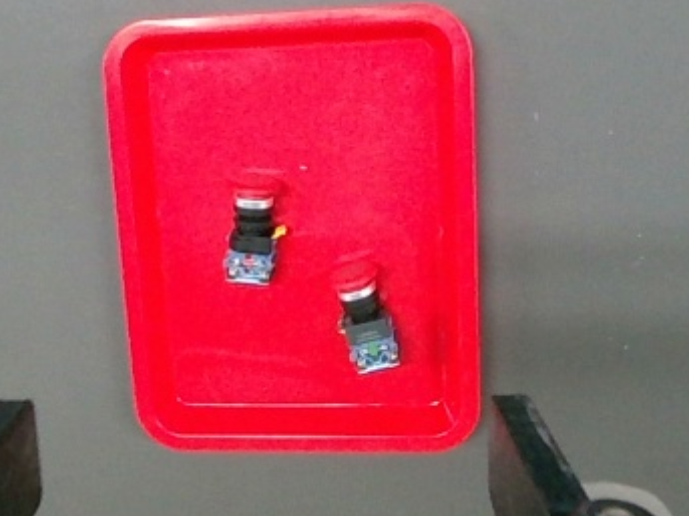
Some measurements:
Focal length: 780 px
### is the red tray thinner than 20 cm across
no

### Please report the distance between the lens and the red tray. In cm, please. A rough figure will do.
58 cm

